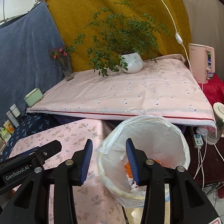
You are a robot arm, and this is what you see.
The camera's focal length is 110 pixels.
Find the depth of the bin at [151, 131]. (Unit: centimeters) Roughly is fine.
35
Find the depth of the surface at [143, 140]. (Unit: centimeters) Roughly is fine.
38
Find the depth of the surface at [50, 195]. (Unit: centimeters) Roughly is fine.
21
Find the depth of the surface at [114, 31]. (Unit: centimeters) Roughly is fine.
52
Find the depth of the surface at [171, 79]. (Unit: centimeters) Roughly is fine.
48
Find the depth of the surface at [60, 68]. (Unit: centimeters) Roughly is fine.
115
